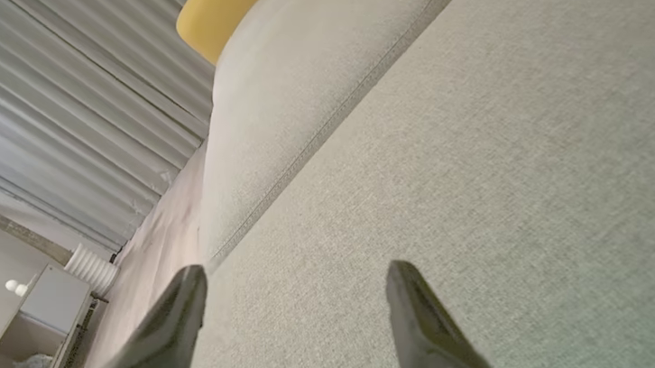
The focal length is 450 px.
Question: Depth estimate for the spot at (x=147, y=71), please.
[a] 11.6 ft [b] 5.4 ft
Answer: [a]

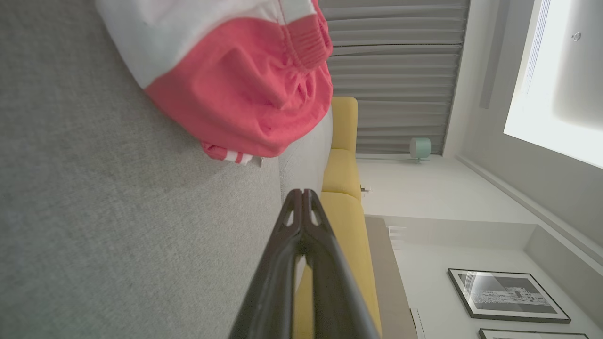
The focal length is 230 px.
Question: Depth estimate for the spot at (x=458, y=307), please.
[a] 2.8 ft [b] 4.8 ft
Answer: [b]

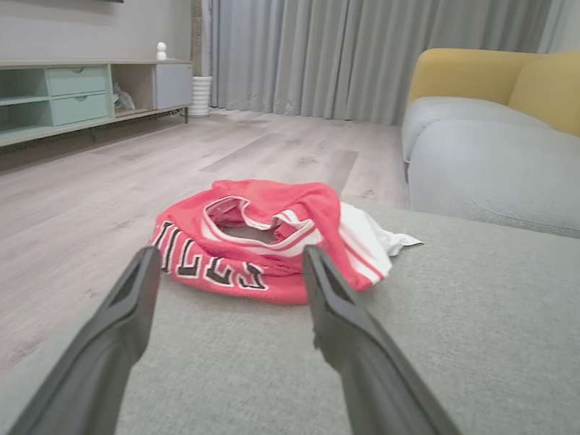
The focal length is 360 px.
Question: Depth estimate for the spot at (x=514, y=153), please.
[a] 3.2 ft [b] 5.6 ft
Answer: [a]

